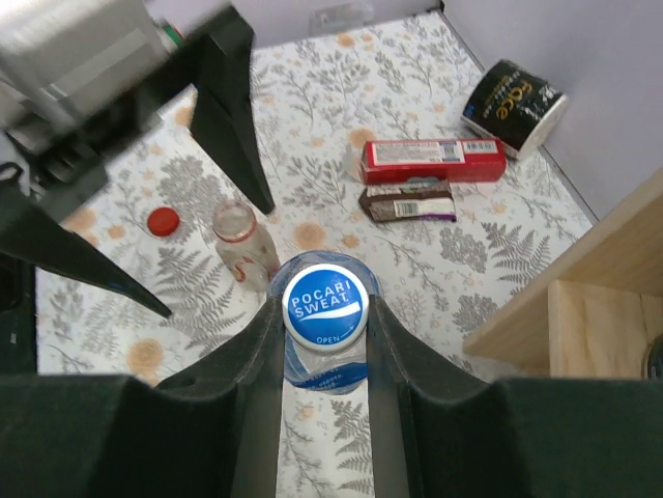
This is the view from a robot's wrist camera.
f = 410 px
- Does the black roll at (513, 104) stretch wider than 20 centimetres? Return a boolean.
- False
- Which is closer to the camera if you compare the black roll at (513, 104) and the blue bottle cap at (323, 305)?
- The blue bottle cap
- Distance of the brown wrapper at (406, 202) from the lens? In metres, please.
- 0.529 metres
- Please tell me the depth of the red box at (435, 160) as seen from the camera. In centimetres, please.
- 53.5 centimetres
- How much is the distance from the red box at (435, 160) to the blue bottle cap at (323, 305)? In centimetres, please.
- 45.1 centimetres
